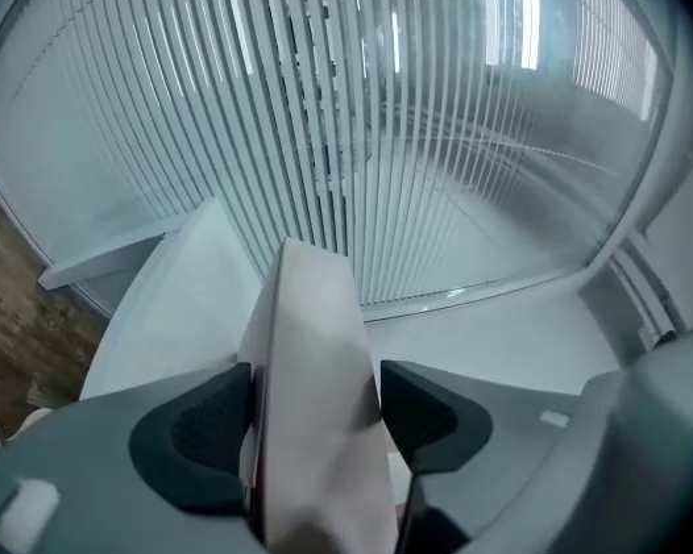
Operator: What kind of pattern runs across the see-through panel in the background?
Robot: Stripes
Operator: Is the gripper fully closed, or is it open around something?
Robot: It is partly open, with its jaws closed around a pale box-like object.
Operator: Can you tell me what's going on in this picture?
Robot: A gripper with dark pads holds a pale, pinkish box-shaped object in front of a clear, ribbed panel with white surfaces around it.
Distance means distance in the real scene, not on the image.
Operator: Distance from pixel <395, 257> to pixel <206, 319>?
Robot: The actual distance between pixel <206, 319> and pixel <395, 257> is close to 42.7 cm.
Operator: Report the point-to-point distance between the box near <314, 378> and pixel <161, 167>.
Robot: The estimated distance from pixel <161, 167> to the box near <314, 378> is 38.4 cm.
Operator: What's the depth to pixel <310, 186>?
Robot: Seen from the camera, pixel <310, 186> lies at a depth of 31.6 cm.
